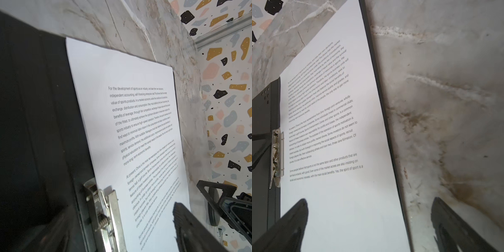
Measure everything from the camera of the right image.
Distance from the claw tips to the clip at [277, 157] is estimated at 9 inches.
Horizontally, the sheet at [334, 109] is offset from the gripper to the left.
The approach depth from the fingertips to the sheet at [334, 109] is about 4 inches.
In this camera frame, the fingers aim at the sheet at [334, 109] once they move up.
